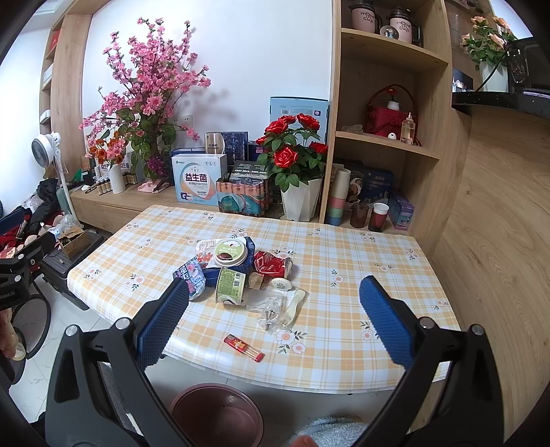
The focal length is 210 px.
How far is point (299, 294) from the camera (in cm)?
48.8
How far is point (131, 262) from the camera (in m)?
0.55
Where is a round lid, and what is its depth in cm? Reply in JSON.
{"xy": [230, 253], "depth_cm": 52.1}
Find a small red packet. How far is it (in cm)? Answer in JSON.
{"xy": [232, 340], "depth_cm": 37.7}
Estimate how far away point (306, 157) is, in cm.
73.4
